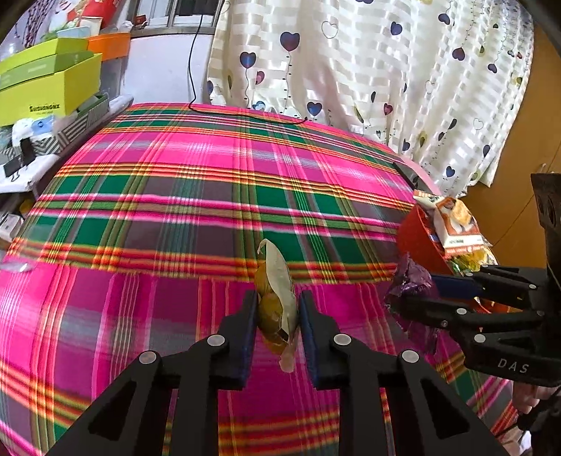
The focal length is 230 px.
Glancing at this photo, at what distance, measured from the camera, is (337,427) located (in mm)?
108

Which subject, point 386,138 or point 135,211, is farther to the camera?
point 386,138

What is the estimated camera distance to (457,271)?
0.206 m

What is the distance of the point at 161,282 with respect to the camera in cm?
15.4

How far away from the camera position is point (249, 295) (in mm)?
105

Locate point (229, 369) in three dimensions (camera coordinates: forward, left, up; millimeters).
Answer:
(65, 17, -48)

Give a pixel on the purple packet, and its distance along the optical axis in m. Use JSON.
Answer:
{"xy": [410, 287], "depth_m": 0.135}

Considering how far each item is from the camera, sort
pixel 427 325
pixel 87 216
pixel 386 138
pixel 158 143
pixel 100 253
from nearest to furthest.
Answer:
pixel 427 325 < pixel 100 253 < pixel 87 216 < pixel 158 143 < pixel 386 138

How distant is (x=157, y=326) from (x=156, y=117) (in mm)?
421

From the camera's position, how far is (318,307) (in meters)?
0.179

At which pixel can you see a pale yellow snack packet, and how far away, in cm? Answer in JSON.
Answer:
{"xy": [277, 302], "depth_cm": 9.9}

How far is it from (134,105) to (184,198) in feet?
1.411

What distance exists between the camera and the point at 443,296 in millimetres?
142

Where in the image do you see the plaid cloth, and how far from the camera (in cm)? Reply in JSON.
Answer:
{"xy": [204, 199], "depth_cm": 23.5}

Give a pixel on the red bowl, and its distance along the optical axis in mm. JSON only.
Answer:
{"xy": [419, 235], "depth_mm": 222}

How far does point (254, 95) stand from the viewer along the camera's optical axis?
0.548m

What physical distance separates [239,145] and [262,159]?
5.3cm

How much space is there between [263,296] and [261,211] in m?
0.151

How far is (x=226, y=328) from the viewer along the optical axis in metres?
0.084

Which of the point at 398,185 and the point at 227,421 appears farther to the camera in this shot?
the point at 398,185

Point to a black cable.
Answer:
(241, 115)

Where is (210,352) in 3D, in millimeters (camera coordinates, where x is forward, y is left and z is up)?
(67, 24, -43)

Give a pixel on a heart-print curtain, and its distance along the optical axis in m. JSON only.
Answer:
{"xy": [369, 66], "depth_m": 0.522}
